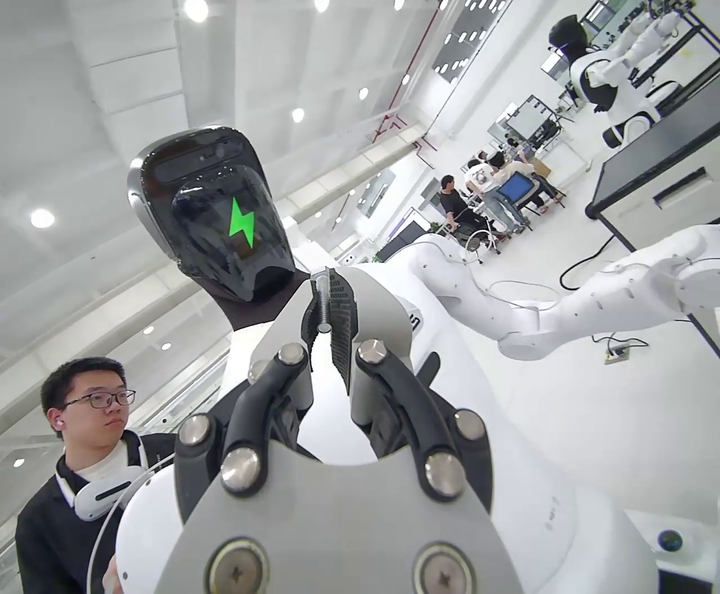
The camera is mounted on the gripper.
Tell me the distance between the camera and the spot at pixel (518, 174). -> 9.9ft
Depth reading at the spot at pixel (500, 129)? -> 17.4ft
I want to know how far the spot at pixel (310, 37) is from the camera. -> 12.8ft
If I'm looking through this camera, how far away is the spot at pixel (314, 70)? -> 14.4ft
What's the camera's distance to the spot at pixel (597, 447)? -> 3.4ft
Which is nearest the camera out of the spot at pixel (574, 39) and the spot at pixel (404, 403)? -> the spot at pixel (404, 403)
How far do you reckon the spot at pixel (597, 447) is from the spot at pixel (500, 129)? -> 20.1ft
